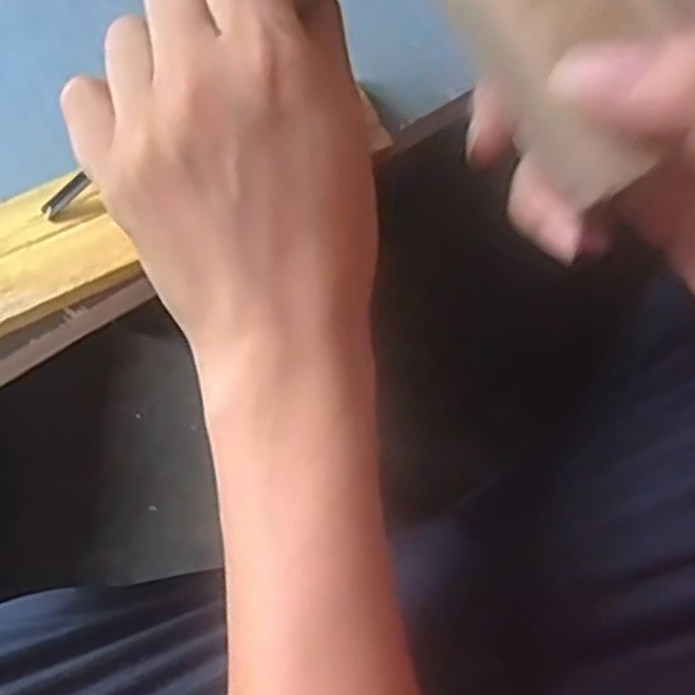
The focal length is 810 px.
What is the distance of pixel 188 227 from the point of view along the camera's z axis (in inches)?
9.81

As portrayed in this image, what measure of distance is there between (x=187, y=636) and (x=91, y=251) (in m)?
0.165

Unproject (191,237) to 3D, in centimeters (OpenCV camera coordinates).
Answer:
(-4.9, -3.2, 25.0)

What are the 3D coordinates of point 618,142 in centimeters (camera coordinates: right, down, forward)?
(6.4, -4.8, 22.8)

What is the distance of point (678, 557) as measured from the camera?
1.100 feet

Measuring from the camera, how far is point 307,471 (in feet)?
0.811

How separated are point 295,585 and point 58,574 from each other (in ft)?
0.954

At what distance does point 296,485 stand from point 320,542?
19 millimetres

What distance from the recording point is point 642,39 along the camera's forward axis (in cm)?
22.9

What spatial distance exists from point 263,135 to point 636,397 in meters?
0.195

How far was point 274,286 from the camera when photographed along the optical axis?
251 mm

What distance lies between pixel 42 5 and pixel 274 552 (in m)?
0.235

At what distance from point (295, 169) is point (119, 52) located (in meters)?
0.070

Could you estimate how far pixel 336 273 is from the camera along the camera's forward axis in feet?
0.844

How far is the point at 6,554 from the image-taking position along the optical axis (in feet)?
1.498

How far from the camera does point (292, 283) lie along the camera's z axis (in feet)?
0.827

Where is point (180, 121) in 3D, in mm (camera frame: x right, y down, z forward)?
(-50, -64, 243)

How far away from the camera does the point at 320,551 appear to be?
0.242 metres
